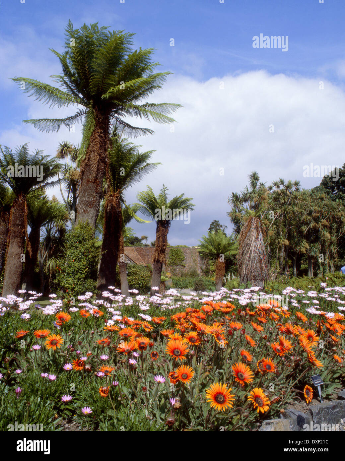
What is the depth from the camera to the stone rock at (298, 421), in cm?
250.2
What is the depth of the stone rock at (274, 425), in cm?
231.8
